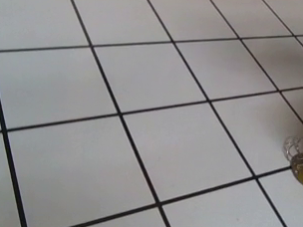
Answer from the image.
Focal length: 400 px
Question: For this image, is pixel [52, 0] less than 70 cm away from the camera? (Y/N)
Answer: Y.

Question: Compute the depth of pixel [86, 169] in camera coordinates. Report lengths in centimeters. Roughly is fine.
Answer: 33

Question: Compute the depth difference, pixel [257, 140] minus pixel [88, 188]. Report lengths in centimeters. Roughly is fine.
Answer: 7

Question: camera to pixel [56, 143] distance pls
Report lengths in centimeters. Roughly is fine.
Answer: 35

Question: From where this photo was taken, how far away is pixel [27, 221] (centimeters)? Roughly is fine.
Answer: 30

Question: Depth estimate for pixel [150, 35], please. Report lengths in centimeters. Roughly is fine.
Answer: 48

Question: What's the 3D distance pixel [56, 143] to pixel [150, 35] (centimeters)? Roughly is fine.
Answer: 19

